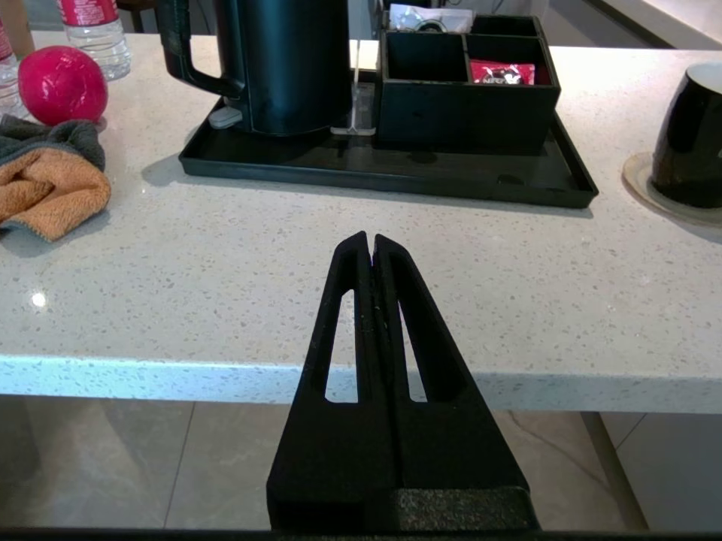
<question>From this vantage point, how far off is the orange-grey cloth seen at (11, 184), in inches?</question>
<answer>14.1 inches or so.</answer>
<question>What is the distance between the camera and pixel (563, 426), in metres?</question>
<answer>Close to 1.240 metres.</answer>
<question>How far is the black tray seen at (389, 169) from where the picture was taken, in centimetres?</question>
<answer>Somewhere near 45.6 centimetres.</answer>
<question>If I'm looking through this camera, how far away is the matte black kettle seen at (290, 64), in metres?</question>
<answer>Close to 0.436 metres.</answer>
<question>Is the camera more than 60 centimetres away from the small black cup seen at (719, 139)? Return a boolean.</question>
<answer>False</answer>
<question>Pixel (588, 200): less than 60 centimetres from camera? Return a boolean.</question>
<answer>True</answer>
